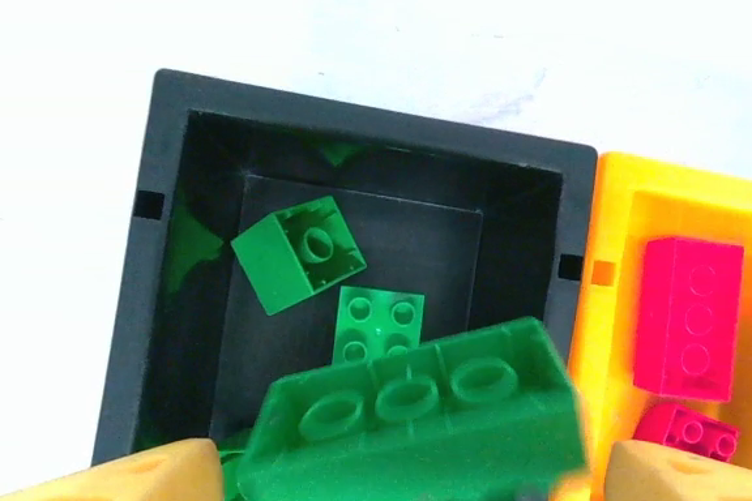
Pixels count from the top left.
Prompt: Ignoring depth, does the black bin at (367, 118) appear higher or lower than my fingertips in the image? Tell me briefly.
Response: In the image, the black bin at (367, 118) appears higher than the fingertips.

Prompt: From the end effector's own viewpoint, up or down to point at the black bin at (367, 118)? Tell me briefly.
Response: Head up to aim at the black bin at (367, 118).

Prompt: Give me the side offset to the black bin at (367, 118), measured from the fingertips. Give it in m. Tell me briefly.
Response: Estimate: 0.012 m to the left.

